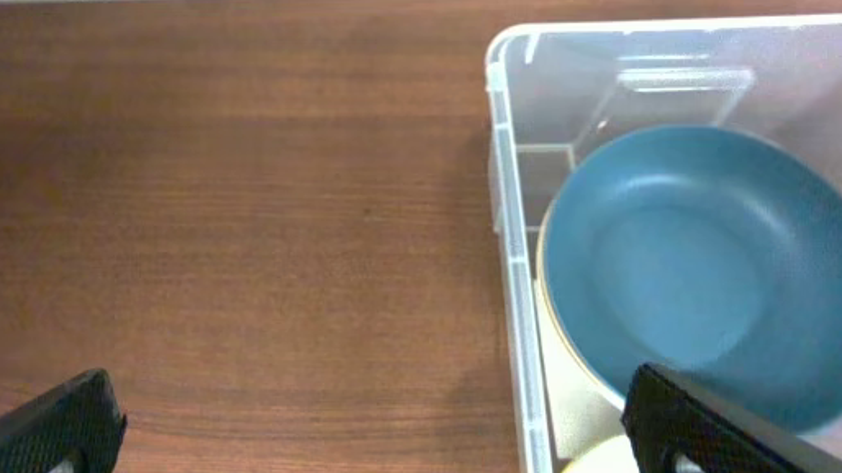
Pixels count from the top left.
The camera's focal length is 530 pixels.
The forward distance from the fingertips along the gripper's axis to the blue bowl at (713, 272) is 24.7 centimeters.
The off-center distance of the blue bowl at (713, 272) from the gripper centerline is 23.8 centimeters to the right.
